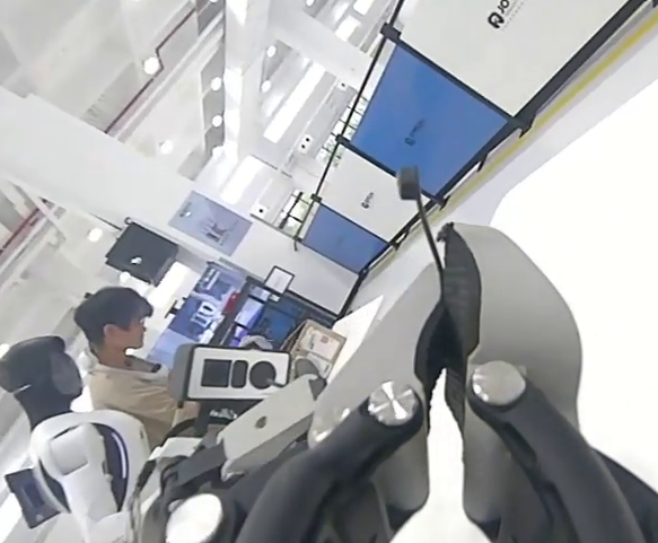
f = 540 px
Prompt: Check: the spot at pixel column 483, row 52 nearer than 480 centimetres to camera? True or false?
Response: true

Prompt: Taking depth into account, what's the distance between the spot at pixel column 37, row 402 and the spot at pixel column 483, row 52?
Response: roughly 2618 millimetres

